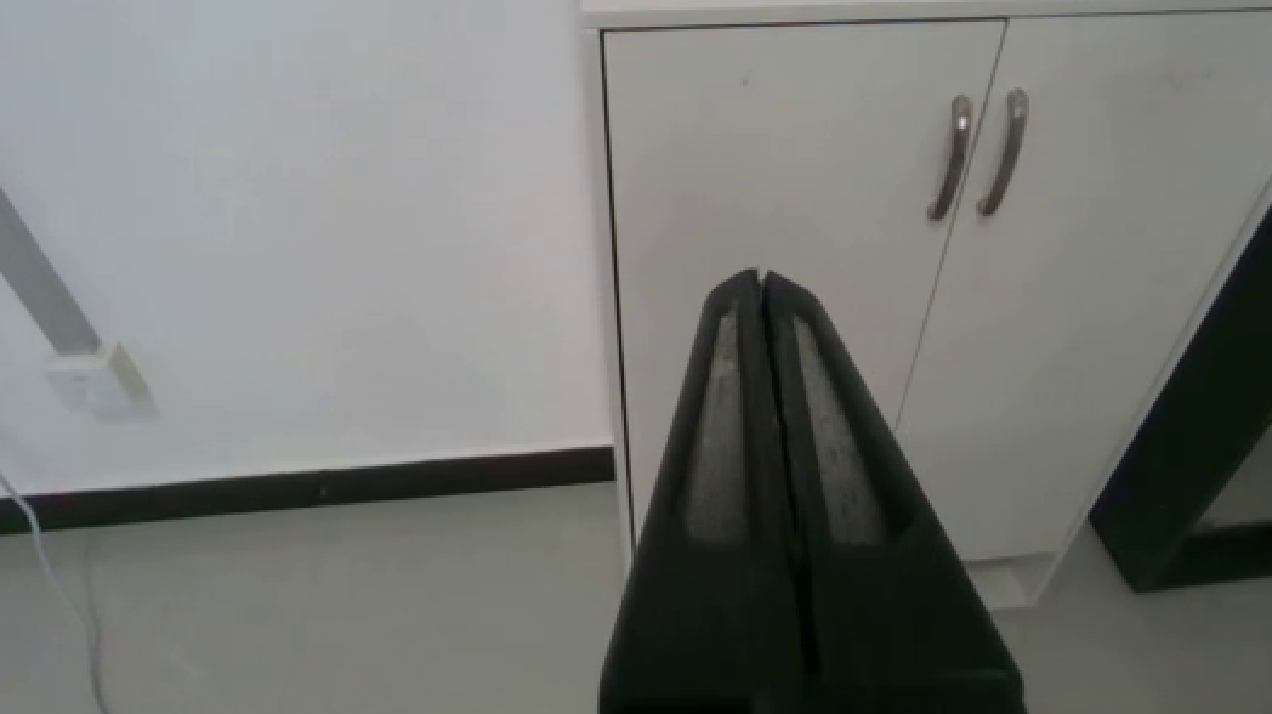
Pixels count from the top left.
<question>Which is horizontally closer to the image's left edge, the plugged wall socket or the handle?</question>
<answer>the plugged wall socket</answer>
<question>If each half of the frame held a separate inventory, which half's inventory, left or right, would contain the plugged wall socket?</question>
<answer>left</answer>
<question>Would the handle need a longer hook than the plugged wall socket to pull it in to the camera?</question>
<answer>no</answer>
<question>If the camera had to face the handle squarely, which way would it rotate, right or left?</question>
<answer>right</answer>
